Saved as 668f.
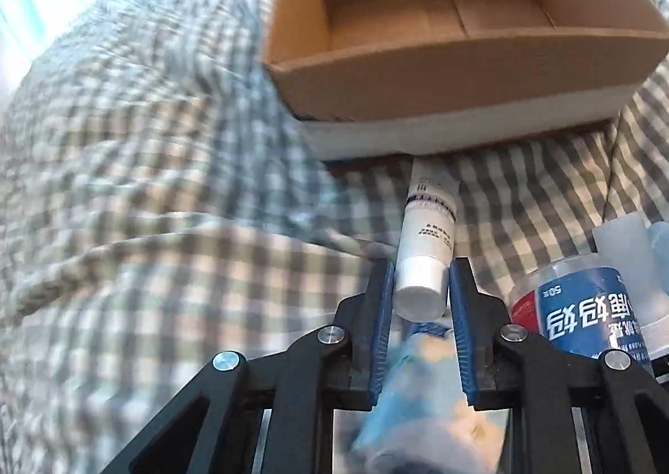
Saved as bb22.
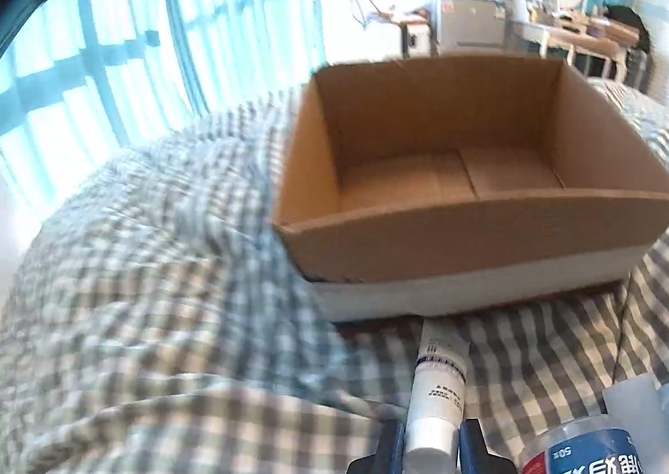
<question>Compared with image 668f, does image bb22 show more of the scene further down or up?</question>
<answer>up</answer>
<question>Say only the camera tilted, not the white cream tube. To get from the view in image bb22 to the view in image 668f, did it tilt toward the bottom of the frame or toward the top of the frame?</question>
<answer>toward the bottom of the frame</answer>
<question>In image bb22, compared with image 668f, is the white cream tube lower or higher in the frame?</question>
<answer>lower</answer>
